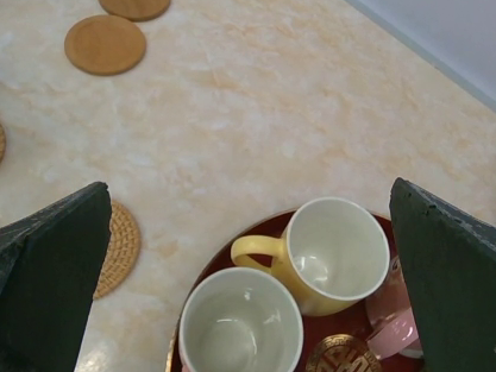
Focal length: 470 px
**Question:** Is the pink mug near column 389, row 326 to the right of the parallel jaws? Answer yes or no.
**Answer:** Yes.

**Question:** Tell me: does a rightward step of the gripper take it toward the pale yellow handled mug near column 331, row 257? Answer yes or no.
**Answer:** Yes.

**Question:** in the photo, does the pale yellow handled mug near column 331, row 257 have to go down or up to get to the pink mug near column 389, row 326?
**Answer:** Down.

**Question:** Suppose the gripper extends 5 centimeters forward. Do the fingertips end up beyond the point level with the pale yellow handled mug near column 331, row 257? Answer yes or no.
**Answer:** No.

